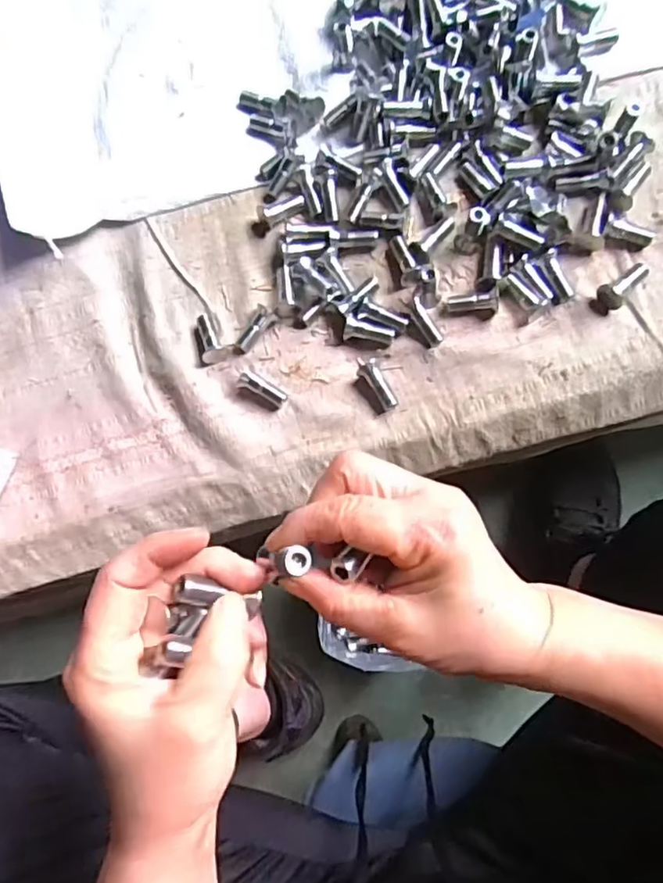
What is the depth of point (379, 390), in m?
0.412
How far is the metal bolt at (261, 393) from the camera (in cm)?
42.8
